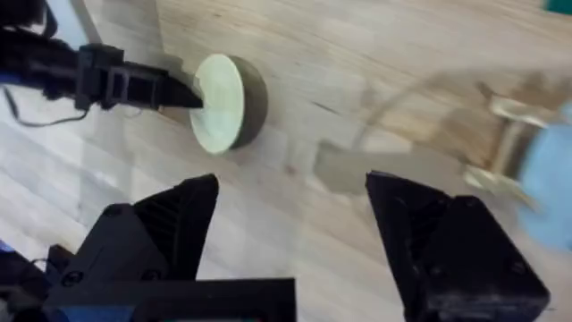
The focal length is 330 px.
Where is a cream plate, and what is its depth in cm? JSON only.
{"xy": [219, 102], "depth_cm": 38.9}
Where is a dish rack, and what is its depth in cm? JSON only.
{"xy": [509, 134], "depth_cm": 30.2}
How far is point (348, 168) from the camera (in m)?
0.367
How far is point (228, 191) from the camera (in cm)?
42.6
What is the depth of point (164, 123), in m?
0.450
